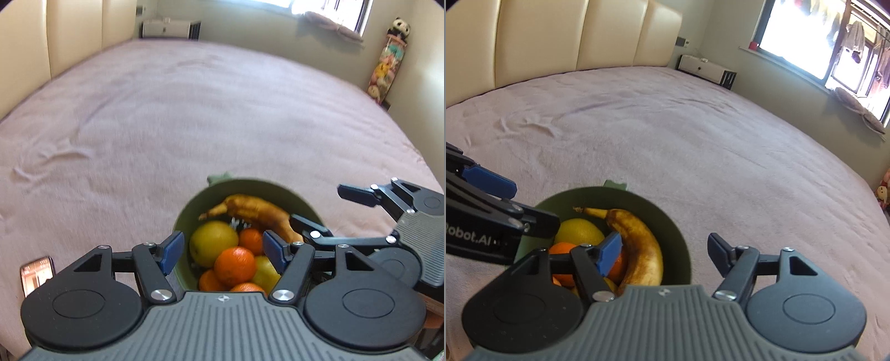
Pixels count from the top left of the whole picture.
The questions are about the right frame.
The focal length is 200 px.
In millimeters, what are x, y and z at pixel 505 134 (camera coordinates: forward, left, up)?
(403, 405, 135)

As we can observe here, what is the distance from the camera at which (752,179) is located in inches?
20.41

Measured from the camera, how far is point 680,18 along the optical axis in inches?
50.45

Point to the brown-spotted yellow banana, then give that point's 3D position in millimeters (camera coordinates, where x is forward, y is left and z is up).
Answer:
(640, 247), at (217, 27, -64)

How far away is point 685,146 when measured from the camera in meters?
0.56

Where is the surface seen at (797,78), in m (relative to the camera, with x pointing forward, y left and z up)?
(1.573, -1.346, 1.101)

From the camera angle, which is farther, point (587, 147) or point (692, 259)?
point (587, 147)

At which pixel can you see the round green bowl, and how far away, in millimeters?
(679, 244), 223 millimeters

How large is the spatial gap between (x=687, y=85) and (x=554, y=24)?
2.787ft

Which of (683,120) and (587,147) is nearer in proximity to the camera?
(587,147)

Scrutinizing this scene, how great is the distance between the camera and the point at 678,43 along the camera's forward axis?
1667 mm

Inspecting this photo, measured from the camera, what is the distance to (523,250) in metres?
0.19

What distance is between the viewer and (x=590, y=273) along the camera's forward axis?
0.230ft

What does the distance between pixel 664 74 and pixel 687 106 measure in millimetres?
626

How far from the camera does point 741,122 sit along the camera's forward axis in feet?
2.85

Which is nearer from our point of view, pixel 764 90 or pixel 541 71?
pixel 541 71

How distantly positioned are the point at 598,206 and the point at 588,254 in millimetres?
180

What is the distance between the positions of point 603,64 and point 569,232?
118.8 centimetres

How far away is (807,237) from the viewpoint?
0.39 meters
